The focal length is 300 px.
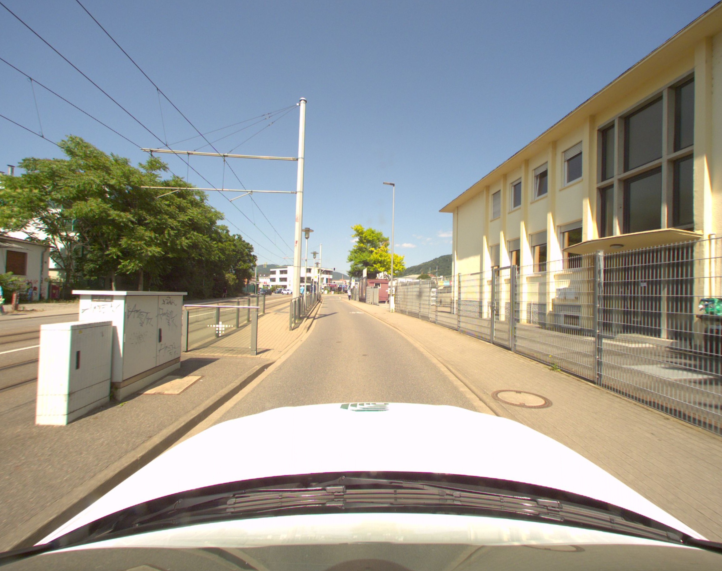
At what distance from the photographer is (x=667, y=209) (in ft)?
25.3

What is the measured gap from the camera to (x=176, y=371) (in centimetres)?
500

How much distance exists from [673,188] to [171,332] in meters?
11.9

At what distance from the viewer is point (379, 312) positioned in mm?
20243

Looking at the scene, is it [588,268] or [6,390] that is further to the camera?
[588,268]

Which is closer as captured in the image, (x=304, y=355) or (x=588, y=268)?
(x=304, y=355)

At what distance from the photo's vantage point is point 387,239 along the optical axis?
191 ft

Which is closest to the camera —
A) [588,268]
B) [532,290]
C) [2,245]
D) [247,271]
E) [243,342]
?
[243,342]

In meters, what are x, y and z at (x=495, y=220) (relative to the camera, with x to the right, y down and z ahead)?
(6.98, -3.31, 15.55)

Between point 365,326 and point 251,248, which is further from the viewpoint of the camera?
point 251,248

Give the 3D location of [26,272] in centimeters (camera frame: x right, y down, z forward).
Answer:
(-2390, -86, 2132)

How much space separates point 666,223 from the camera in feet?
25.3

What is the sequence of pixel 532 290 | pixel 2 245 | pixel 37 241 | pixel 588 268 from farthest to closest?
pixel 37 241, pixel 2 245, pixel 532 290, pixel 588 268

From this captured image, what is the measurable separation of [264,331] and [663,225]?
38.6 feet

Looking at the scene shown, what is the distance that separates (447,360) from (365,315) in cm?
1245

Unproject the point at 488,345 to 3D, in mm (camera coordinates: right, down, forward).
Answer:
(3434, 1603, 8008)

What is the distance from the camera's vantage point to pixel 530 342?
648 cm

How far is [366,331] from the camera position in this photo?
11363 mm

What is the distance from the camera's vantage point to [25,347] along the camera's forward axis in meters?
6.63

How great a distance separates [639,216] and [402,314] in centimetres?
1179

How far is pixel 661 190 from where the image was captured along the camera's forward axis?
7.79 meters

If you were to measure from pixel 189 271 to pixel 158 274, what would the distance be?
7.17 meters

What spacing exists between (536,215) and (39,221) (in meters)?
37.2
